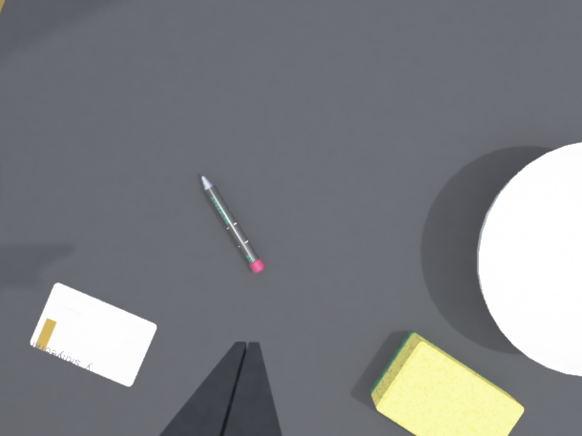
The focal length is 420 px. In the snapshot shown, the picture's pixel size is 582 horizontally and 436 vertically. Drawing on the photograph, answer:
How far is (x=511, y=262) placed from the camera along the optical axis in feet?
1.074

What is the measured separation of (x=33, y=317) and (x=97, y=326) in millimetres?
51

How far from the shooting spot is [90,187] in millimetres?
327

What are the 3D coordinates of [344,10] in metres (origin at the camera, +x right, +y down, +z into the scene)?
(0.042, -0.160, 0.320)

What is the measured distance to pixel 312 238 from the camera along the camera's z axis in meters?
0.330

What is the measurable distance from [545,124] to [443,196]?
0.319 ft

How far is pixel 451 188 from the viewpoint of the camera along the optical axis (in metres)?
0.328

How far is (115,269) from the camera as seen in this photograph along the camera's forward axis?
33.1 cm

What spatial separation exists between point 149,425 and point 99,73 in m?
0.278

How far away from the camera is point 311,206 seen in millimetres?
328

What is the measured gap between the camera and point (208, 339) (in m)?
0.334

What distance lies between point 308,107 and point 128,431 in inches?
11.53

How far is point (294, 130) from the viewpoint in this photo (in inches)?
12.79

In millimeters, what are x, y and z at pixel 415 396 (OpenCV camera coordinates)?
(91, 130, 308)
